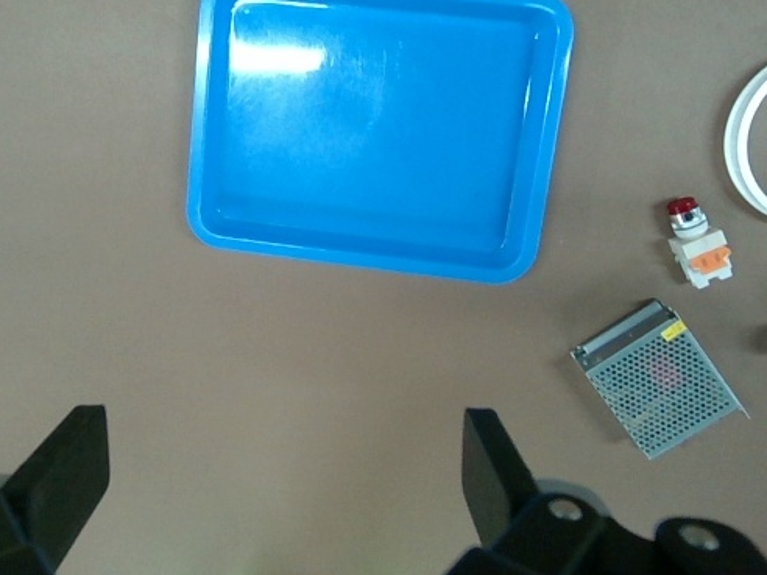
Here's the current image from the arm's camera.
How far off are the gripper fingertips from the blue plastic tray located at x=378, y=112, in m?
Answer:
roughly 0.449 m
